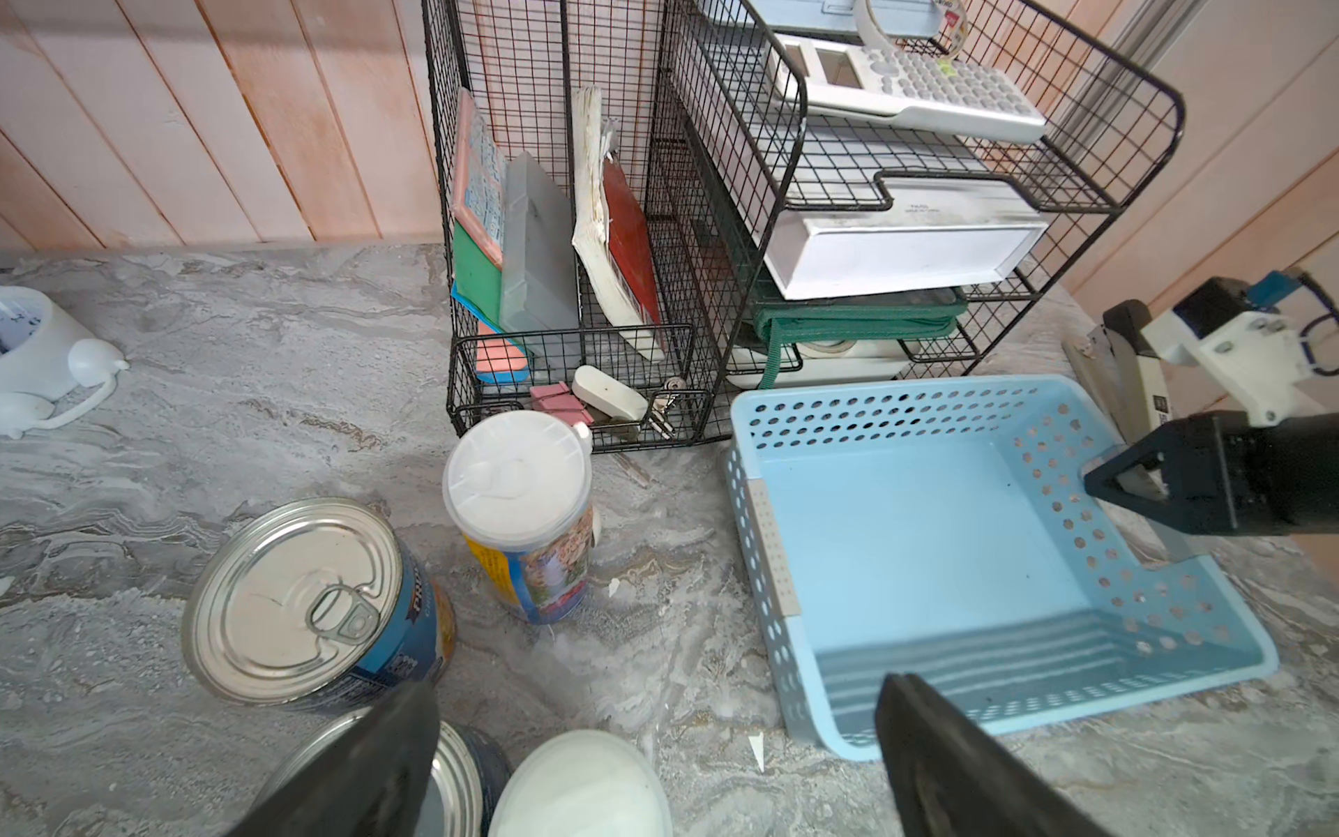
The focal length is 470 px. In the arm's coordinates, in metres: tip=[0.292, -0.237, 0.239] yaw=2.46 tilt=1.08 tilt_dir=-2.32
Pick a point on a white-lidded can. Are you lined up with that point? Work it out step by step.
White-lidded can: pixel (580, 789)
Going straight down, the gripper lands at: (624, 732)
Offset right in the picture ≈ -0.016 m
Offset up in the picture ≈ -0.017 m
Picture right, in the arm's axes = (cos(yaw), sin(yaw)) = (cos(2.46), sin(2.46)) = (-0.777, 0.630)
Picture up, in the arm's axes = (-sin(yaw), cos(yaw)) = (-0.630, -0.777)
Move = offset right * picture right + offset up * picture up = -0.016 * (-0.777, 0.630) + (-0.017) * (-0.630, -0.777) = (0.023, 0.003) m
Target = tip + move = (0.292, -0.237) + (0.023, 0.003) = (0.315, -0.234) m
Length of the move = sqrt(0.023^2 + 0.003^2) = 0.023 m
Lined up (within 0.02 m)? 0.023 >= 0.02, so no
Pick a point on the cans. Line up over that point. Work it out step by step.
Cans: pixel (291, 601)
Going straight down, the gripper lands at: (624, 732)
Offset right in the picture ≈ -0.150 m
Offset up in the picture ≈ 0.047 m
Picture right, in the arm's axes = (cos(yaw), sin(yaw)) = (cos(2.46), sin(2.46)) = (-0.777, 0.630)
Picture up, in the arm's axes = (-sin(yaw), cos(yaw)) = (-0.630, -0.777)
Move = offset right * picture right + offset up * picture up = -0.150 * (-0.777, 0.630) + 0.047 * (-0.630, -0.777) = (0.087, -0.131) m
Target = tip + move = (0.292, -0.237) + (0.087, -0.131) = (0.379, -0.368) m
Length of the move = sqrt(0.087^2 + (-0.131)^2) = 0.157 m
Lined up to begin with (within 0.02 m)? 0.157 >= 0.02, so no
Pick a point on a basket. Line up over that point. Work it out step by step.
Basket: pixel (904, 521)
Going straight down, the gripper lands at: (624, 732)
Offset right in the picture ≈ 0.230 m
Offset up in the picture ≈ 0.144 m
Picture right, in the arm's axes = (cos(yaw), sin(yaw)) = (cos(2.46), sin(2.46)) = (-0.777, 0.630)
Picture up, in the arm's axes = (-sin(yaw), cos(yaw)) = (-0.630, -0.777)
Move = offset right * picture right + offset up * picture up = 0.230 * (-0.777, 0.630) + 0.144 * (-0.630, -0.777) = (-0.269, 0.033) m
Target = tip + move = (0.292, -0.237) + (-0.269, 0.033) = (0.023, -0.204) m
Length of the move = sqrt((-0.269)^2 + 0.033^2) = 0.271 m
Lined up to begin with (within 0.02 m)? 0.271 >= 0.02, so no
